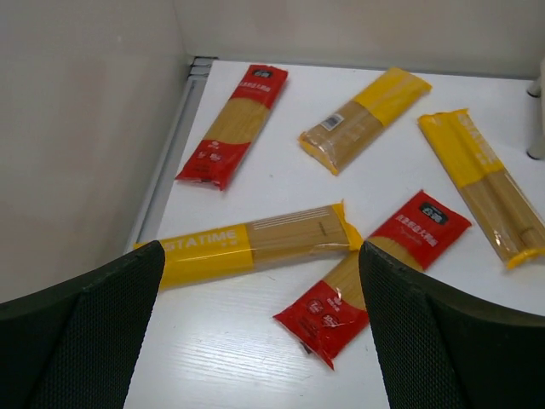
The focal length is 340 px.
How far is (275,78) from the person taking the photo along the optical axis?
64.1cm

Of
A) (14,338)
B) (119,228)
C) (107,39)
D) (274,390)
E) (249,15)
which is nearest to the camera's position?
(14,338)

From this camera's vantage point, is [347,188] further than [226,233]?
Yes

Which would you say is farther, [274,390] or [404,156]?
[404,156]

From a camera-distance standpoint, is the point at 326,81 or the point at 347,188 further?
the point at 326,81

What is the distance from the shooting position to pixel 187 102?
0.679m

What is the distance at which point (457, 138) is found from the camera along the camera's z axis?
55.1cm

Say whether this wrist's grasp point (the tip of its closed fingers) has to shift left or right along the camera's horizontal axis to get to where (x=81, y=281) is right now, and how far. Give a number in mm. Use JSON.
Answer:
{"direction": "left", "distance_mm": 51}

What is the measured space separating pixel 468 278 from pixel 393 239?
0.118m

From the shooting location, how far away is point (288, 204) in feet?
1.735

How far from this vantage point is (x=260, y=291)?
0.458 meters

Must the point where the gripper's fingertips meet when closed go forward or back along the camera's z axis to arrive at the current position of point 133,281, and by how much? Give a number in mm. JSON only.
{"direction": "back", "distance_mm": 29}

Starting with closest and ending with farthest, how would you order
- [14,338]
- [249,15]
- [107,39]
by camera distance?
[14,338], [107,39], [249,15]

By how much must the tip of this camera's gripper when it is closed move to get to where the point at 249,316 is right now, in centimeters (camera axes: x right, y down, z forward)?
(-2.5, 12.7, 29.3)

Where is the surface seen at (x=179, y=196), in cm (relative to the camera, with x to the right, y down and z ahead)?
(-15.1, -1.8, 54.2)

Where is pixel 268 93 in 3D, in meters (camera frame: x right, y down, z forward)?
(-0.007, -0.212, 0.621)

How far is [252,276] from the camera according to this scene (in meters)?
0.469

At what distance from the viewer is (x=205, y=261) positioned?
0.442 m

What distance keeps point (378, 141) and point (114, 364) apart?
563 mm

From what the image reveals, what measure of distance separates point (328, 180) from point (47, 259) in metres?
0.413

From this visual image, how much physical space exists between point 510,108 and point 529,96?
5.7 centimetres

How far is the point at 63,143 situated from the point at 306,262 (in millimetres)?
357

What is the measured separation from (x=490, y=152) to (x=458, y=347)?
56.6 centimetres

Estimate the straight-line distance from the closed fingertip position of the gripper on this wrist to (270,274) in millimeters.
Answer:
329

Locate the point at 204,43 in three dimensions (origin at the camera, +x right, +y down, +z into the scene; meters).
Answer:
(-0.145, -0.353, 0.713)

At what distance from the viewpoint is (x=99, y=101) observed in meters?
0.476

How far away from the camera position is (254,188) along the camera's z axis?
1.790 feet
